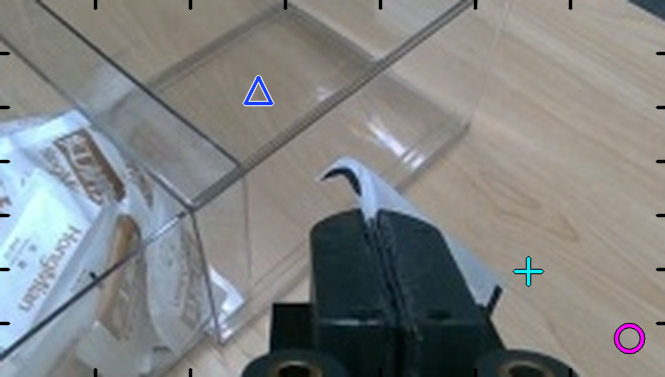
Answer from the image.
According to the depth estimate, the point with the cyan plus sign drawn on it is 32.7 centimetres from the camera.
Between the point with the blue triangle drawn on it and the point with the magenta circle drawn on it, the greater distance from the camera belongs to the point with the blue triangle drawn on it.
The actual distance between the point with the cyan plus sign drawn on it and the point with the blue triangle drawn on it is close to 18.0 centimetres.
